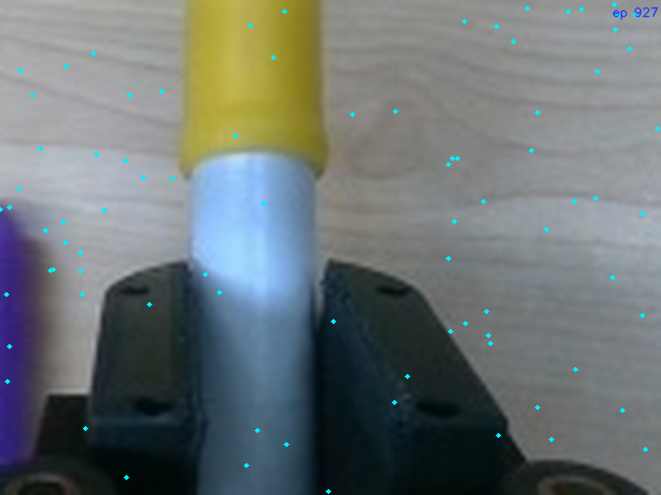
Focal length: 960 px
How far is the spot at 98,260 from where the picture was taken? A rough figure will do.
0.17 m
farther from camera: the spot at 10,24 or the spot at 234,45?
The spot at 10,24
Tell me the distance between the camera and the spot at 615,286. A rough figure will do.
0.16 m
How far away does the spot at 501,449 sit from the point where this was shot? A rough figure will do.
0.08 m
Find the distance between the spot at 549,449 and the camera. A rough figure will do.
0.15 m
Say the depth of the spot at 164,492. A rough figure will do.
0.08 m
